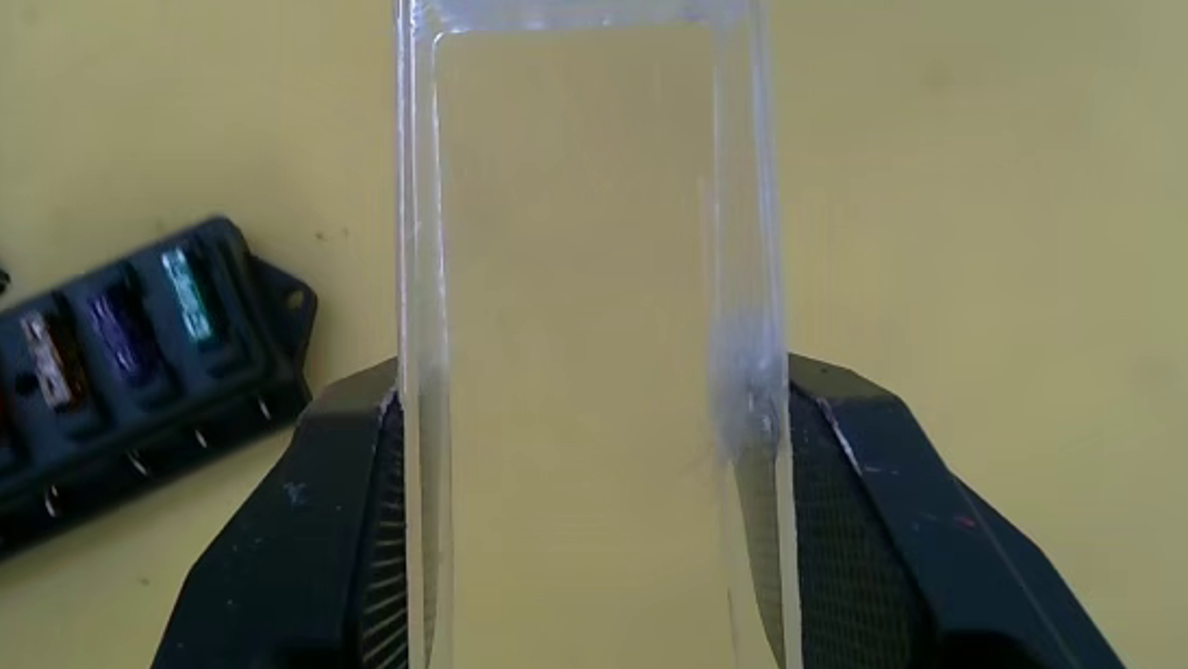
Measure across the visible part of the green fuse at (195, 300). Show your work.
Physical size: about 2.1 cm
Edges: (176, 247), (210, 341)
Size in the image = sqrt((210 - 176)^2 + (341 - 247)^2) = 100 px
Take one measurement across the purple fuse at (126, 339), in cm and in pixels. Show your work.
Physical size: about 2.1 cm
Edges: (104, 291), (146, 381)
Size in the image = sqrt((146 - 104)^2 + (381 - 291)^2) = 99 px
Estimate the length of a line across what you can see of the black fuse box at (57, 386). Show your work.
Physical size: about 4.6 cm
Edges: (21, 304), (110, 507)
Size in the image = sqrt((110 - 21)^2 + (507 - 304)^2) = 222 px
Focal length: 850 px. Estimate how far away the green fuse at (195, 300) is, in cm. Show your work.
Depth = focal length * physical size / size in the image = 850 * 2.1 / 100 = 17.9 cm
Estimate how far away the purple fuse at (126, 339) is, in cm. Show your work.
Depth = focal length * physical size / size in the image = 850 * 2.1 / 99 = 18.0 cm
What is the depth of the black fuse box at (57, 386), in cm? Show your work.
Depth = focal length * physical size / size in the image = 850 * 4.6 / 222 = 17.6 cm
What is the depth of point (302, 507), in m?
0.067
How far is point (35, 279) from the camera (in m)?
0.201
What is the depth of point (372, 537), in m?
0.065
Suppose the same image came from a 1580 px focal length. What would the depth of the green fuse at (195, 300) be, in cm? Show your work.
Depth = focal length * physical size / size in the image = 1580 * 2.1 / 100 = 33.2 cm
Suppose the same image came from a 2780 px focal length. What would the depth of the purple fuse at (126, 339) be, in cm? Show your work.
Depth = focal length * physical size / size in the image = 2780 * 2.1 / 99 = 59.0 cm
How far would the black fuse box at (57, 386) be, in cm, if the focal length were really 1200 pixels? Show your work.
Depth = focal length * physical size / size in the image = 1200 * 4.6 / 222 = 24.9 cm
